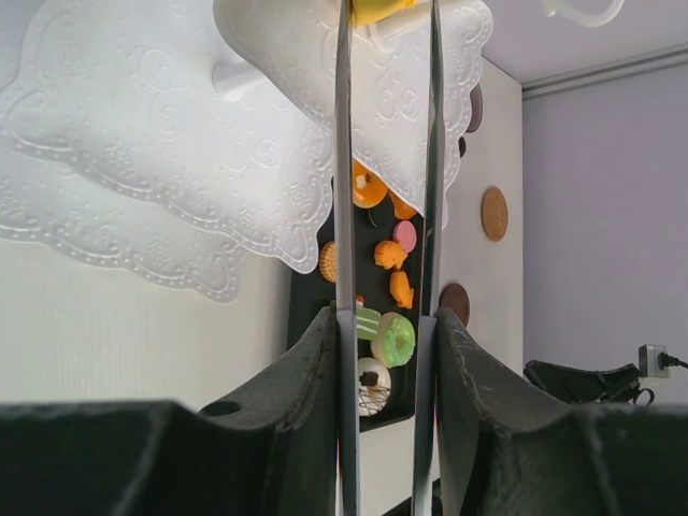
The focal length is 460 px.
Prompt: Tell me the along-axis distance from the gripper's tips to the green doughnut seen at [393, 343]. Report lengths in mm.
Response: 207

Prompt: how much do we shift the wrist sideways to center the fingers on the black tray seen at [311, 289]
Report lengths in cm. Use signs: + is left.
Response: 9.0

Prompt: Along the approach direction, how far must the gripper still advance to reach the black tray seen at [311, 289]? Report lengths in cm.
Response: 21.8

